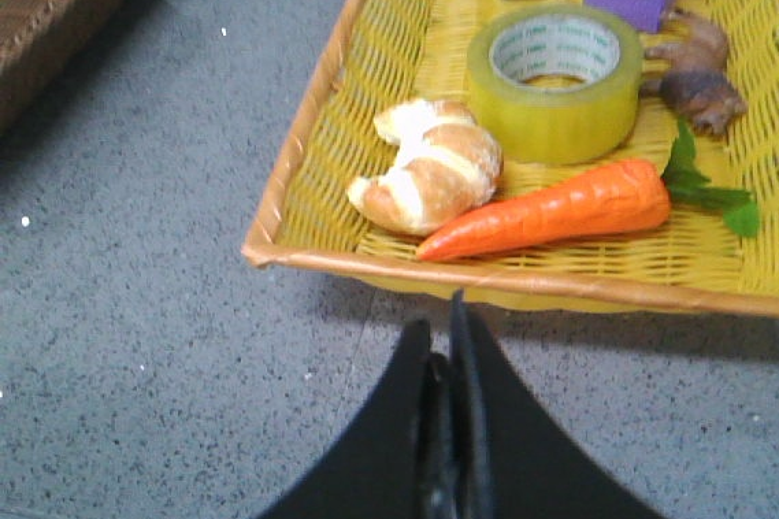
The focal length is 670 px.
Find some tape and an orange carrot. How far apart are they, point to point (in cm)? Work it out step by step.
Tape: pixel (567, 123), depth: about 39.6 cm
Orange carrot: pixel (622, 196), depth: about 35.7 cm
Difference across the image: about 4.7 cm
Depth difference = 39.6 - 35.7 = 3.9 cm
Distance = sqrt(difference across the image^2 + depth difference^2) = sqrt(4.7^2 + 3.9^2) = 6.1 cm
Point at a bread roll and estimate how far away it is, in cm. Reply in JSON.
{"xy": [445, 169], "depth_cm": 36.6}
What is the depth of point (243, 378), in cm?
35.1
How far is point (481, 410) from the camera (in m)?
0.08
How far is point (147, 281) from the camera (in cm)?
39.5
